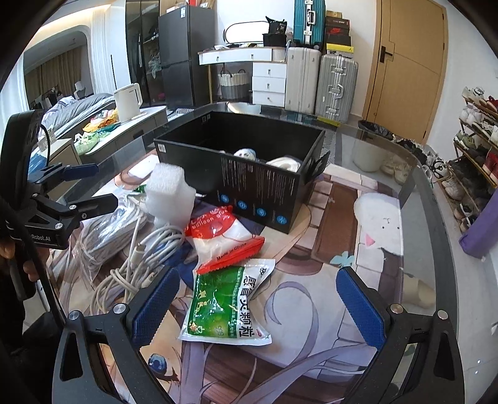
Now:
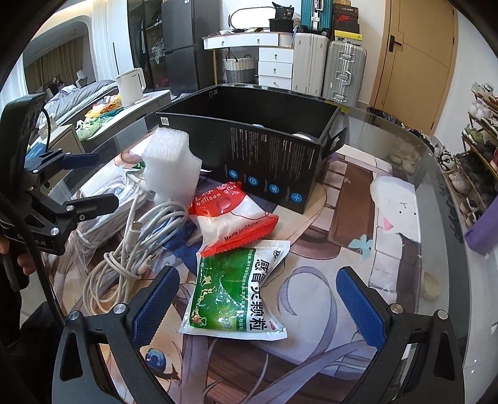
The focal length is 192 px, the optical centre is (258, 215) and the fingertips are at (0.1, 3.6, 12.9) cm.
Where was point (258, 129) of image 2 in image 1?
[245, 160]
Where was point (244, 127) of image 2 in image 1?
[233, 158]
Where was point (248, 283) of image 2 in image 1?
[237, 296]
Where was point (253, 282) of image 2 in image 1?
[242, 296]
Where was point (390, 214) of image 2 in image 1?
[373, 230]
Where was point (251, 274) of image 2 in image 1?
[240, 289]
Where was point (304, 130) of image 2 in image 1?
[290, 153]
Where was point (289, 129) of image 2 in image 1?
[277, 152]
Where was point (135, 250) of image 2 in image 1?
[139, 268]
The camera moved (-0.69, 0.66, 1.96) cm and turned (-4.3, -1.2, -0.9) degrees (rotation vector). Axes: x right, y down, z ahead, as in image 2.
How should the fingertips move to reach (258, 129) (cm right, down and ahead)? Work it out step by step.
Same point in image 1: (245, 160)
Lens distortion: too large to triangulate
Estimated depth ≈ 13.1 cm
Right of the camera ≈ 0.0 cm
Down from the camera ≈ -6.4 cm
From the fingertips = (right, down, depth) − fingertips = (0.0, -6.4, 13.1) − (0.1, 3.6, 12.9) = (-0.1, -10.0, 0.2) cm
Between the fingers? no
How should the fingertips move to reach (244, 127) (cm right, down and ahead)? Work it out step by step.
Same point in image 1: (233, 158)
Lens distortion: too large to triangulate
Estimated depth ≈ 13.5 cm
Right of the camera ≈ -1.1 cm
Down from the camera ≈ -6.7 cm
From the fingertips = (right, down, depth) − fingertips = (-1.1, -6.7, 13.5) − (0.1, 3.6, 12.9) = (-1.2, -10.3, 0.6) cm
Between the fingers? no
